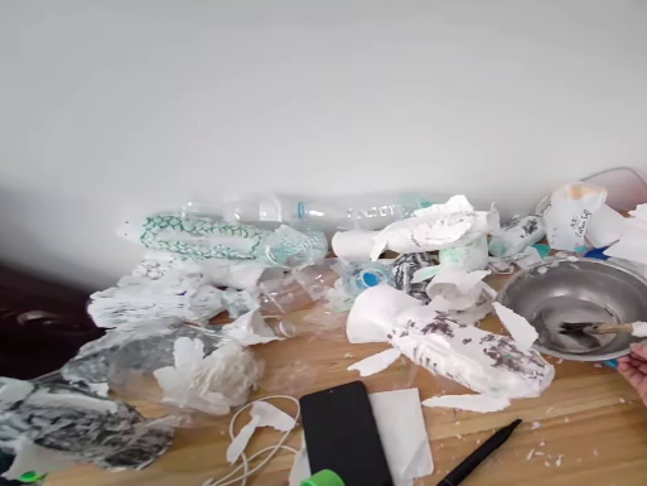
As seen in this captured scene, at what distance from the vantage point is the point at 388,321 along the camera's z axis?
0.379m

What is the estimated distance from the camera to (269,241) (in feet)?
2.087

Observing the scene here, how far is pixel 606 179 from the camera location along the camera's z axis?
1.766 feet

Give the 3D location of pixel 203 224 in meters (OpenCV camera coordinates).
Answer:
(-0.144, -0.028, 0.633)

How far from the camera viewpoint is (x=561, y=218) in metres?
0.509

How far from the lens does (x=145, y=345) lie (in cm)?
55.8

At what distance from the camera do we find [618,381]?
0.365 metres

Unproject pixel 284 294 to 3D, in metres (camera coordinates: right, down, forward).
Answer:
(-0.049, 0.099, 0.620)

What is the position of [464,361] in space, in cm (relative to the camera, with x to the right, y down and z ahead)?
(11.0, 12.7, 30.0)

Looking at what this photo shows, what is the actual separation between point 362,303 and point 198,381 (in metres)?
0.202

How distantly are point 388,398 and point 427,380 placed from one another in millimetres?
51

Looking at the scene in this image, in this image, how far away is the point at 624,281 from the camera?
15.91 inches

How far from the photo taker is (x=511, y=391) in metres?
0.279

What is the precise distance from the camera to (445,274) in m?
0.477

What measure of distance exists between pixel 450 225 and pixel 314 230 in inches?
8.61
